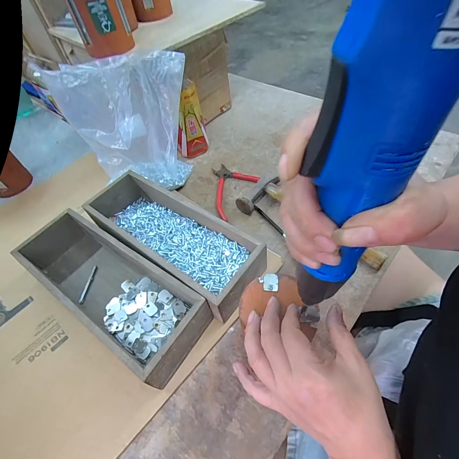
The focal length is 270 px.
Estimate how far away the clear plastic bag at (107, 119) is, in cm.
46.0
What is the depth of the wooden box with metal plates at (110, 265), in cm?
36.7
